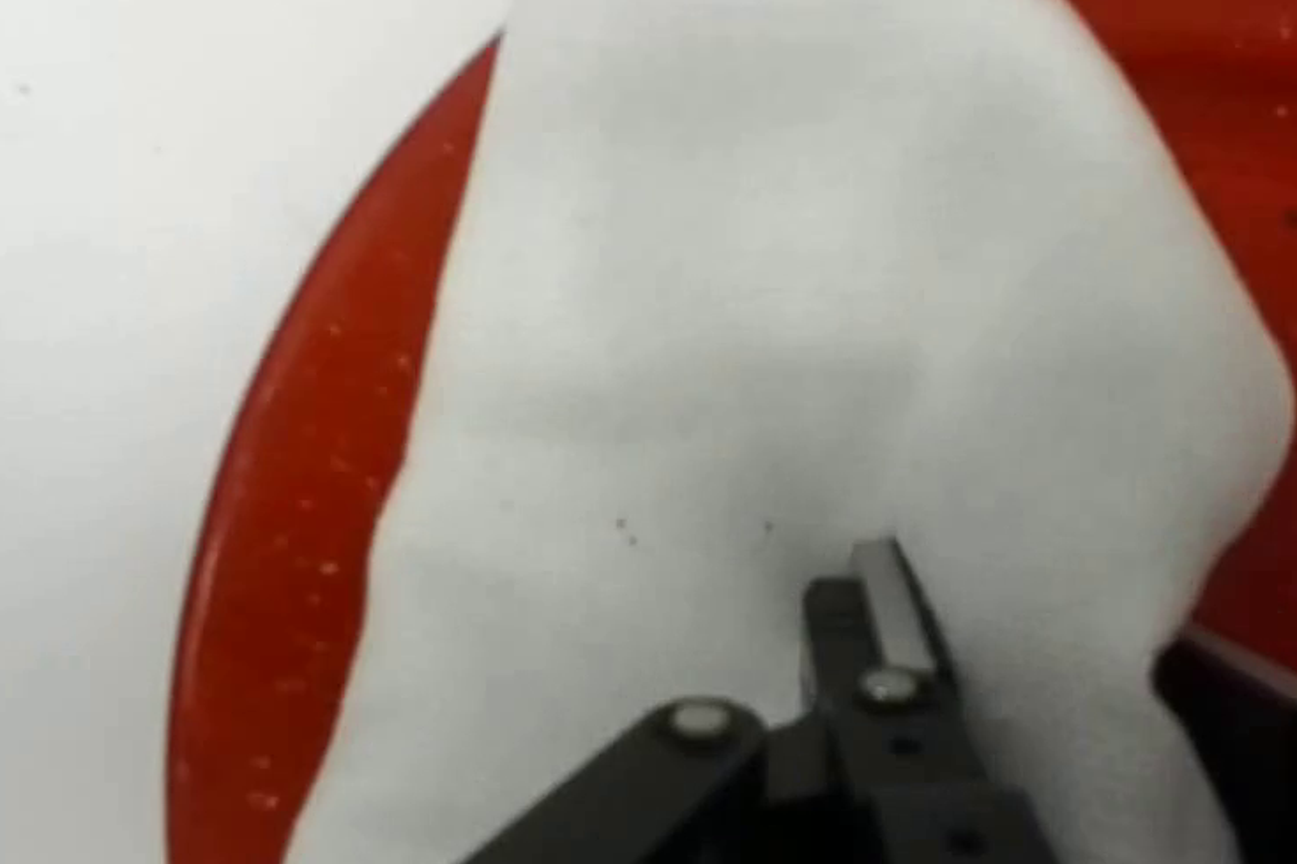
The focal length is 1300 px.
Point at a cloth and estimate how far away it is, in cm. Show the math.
Location: (847, 311)
Endpoints: (410, 439), (1237, 528)
Size in the image = √((1237 − 410)² + (528 − 439)²) = 832 px
Physical size ≈ 10.0 cm
Depth = focal length × physical size ÷ size in the image = 1300 × 10.0 ÷ 832 = 15.6 cm
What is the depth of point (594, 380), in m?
0.160
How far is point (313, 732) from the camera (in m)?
0.177
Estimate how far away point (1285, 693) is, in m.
0.130
